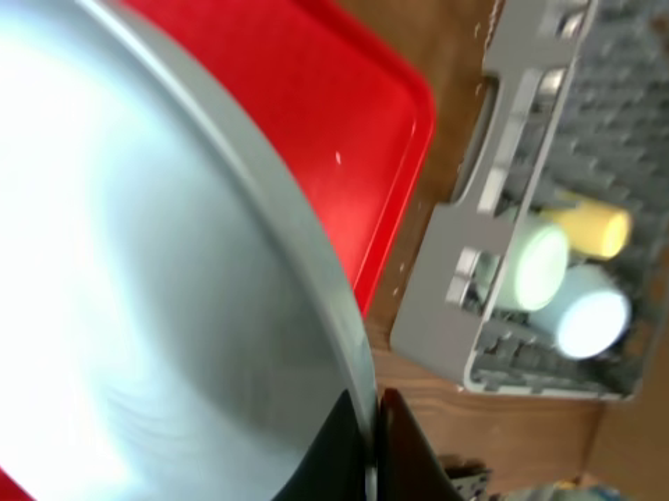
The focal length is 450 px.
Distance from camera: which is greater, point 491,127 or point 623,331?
point 623,331
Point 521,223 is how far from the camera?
around 40.5 cm
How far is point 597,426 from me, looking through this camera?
around 81.6 cm
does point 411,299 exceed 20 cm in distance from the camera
yes
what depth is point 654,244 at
around 64.7 cm
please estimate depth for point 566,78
around 39.9 cm
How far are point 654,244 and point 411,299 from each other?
around 44.5 cm
